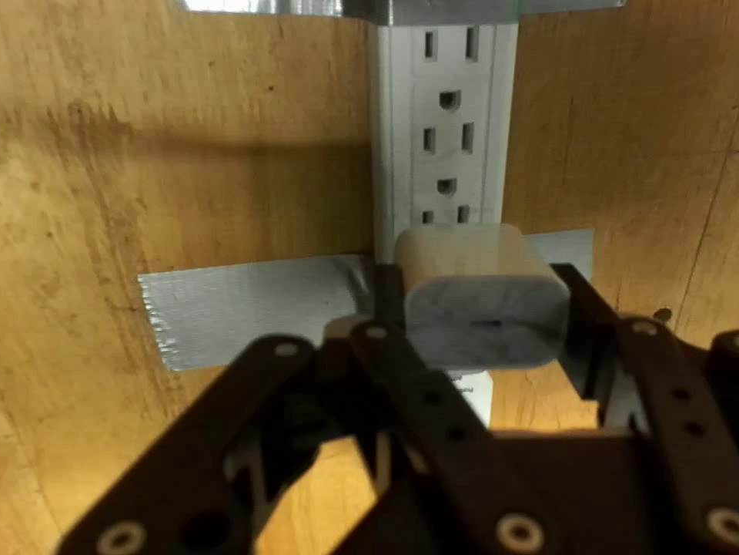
Q: Depth reading at the dark slotted sockets at pixel (x=448, y=101), in millimetres? Answer in JSON.
A: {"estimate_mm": 186}
Q: which is deeper point (x=495, y=96) or point (x=380, y=456)
Answer in JSON.
A: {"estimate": "point (x=495, y=96)"}
Q: distance from camera to point (x=223, y=206), in millimetres? Answer in JSON.
A: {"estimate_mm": 214}
Q: Compare the depth of point (x=434, y=267) and point (x=324, y=264); which is closer to the camera? Answer in JSON.
A: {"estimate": "point (x=434, y=267)"}
Q: Estimate the distance between the camera and point (x=497, y=336). Report lengths in millimetres. Answer in JSON.
A: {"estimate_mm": 149}
